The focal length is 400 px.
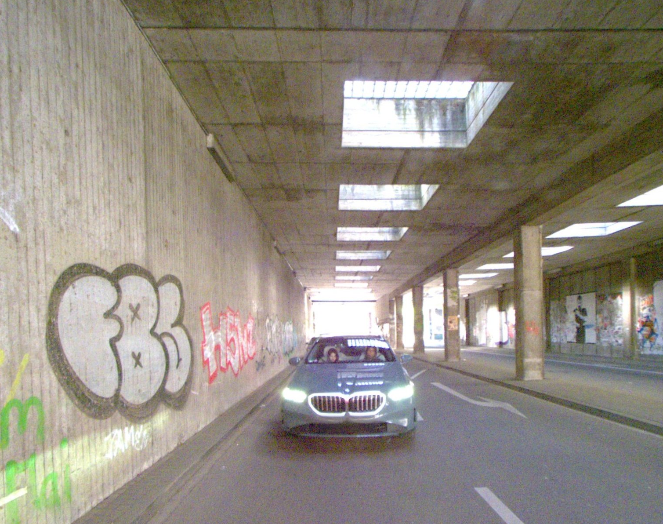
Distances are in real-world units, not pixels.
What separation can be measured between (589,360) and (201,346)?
19237mm

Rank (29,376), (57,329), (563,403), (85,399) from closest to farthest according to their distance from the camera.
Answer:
1. (29,376)
2. (57,329)
3. (85,399)
4. (563,403)

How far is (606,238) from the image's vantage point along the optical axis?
1518 cm

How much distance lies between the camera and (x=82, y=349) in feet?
11.0

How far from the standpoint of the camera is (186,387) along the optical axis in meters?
5.51

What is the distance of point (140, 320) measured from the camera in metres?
4.38

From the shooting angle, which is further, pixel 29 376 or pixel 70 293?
pixel 70 293

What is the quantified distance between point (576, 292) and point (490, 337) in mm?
12578

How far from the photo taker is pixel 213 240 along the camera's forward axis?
7.33m

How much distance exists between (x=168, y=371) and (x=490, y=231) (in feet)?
35.4

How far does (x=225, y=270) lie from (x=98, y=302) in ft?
14.5

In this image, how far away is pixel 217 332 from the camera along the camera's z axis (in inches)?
286

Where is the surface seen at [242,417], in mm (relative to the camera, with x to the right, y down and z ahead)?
(-1761, 3043, 7453)

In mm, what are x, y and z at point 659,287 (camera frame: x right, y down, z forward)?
(13398, 1084, 16278)

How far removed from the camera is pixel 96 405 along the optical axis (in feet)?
11.2

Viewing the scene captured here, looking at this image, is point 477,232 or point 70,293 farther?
point 477,232

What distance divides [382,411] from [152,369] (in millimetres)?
2783

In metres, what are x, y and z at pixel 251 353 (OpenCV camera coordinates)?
(-2.08, 2.38, 10.11)

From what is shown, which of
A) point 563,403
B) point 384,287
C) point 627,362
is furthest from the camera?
point 384,287

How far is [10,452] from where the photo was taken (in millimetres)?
2457

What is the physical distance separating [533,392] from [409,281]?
1730 centimetres

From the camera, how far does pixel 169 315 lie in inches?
203

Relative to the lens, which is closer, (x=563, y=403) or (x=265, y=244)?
(x=563, y=403)
